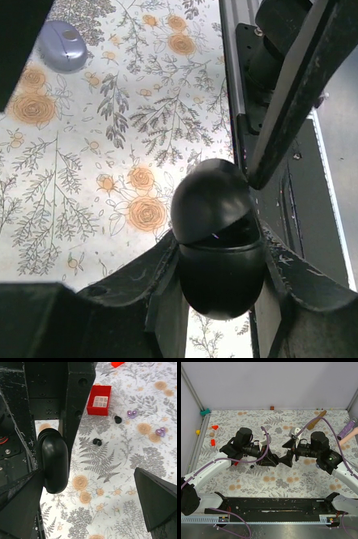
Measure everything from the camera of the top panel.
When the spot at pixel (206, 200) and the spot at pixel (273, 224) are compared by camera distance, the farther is the spot at pixel (273, 224).
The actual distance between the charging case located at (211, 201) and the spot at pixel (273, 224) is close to 342 mm.
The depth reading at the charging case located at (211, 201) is 90 mm.
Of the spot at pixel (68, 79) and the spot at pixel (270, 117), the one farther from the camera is the spot at pixel (68, 79).
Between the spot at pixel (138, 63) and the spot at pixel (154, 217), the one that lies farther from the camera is the spot at pixel (138, 63).
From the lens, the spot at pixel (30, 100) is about 414 mm away.
